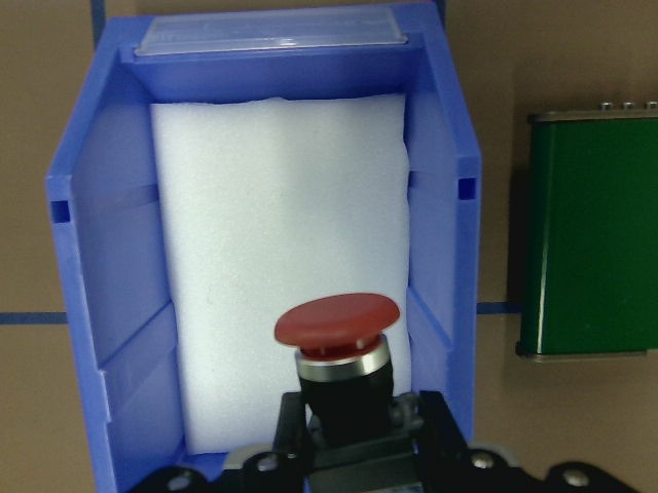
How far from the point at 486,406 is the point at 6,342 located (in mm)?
392

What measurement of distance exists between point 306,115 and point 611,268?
0.222m

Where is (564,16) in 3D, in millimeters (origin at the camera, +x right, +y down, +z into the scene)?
(166, -165, 339)

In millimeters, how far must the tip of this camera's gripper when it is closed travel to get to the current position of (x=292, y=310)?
45

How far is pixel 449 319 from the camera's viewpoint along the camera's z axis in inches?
9.72

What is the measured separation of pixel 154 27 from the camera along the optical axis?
0.285 meters

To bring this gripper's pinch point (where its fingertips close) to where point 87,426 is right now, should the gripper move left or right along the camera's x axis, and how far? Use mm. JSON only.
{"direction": "left", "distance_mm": 137}

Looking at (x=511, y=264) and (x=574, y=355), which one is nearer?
(x=574, y=355)

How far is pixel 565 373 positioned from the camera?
394mm

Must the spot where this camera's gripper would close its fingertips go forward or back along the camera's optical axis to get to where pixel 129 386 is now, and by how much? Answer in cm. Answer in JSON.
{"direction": "forward", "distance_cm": 10.9}

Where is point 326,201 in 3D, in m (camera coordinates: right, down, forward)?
(-0.004, -0.032, 0.330)

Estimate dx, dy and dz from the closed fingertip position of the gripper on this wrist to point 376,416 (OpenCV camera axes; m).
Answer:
(0.001, -0.009, -0.022)

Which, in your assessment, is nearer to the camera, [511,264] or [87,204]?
[87,204]

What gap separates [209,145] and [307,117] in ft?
0.226

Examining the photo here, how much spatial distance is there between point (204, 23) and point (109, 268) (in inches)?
6.15

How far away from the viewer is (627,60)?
34.6 cm

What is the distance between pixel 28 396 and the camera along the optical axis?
386mm

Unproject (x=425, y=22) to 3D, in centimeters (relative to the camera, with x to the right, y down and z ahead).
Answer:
(5.5, -13.4, 28.1)

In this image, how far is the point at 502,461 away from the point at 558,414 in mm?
343

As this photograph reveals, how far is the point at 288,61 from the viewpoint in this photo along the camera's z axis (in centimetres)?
28.2

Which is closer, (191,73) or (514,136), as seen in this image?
(191,73)

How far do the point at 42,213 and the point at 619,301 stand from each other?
411mm

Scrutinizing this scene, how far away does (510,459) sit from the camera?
0.362 feet

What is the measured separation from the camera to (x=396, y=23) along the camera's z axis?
0.283 meters

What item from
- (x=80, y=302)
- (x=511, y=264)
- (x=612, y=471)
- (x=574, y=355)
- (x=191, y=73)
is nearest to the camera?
(x=80, y=302)

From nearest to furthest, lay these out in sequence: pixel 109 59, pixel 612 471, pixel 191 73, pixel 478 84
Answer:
pixel 109 59 < pixel 191 73 < pixel 478 84 < pixel 612 471

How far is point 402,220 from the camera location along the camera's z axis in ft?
1.095
